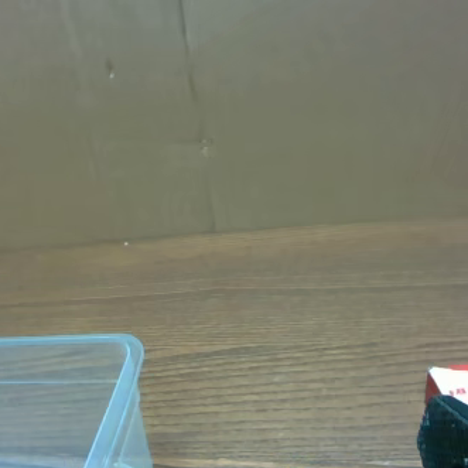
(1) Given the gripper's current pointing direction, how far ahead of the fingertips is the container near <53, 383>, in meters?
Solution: The approach-axis offset between the TCP and the container near <53, 383> is 0.167 meters.
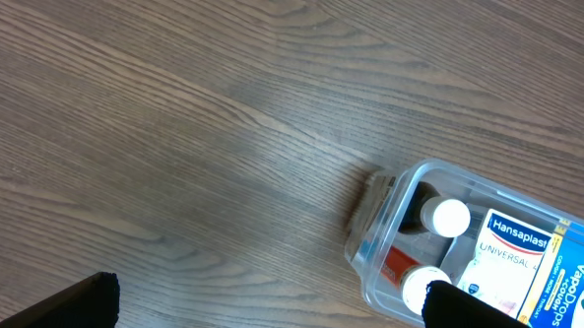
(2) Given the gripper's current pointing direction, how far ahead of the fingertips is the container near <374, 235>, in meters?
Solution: The approach-axis offset between the TCP and the container near <374, 235> is 0.156 meters.
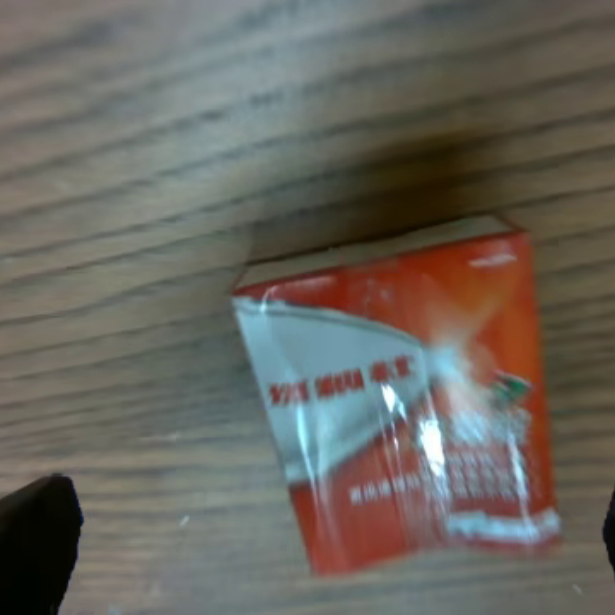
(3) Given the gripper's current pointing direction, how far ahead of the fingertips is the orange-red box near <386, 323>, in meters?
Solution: The approach-axis offset between the TCP and the orange-red box near <386, 323> is 0.043 meters.
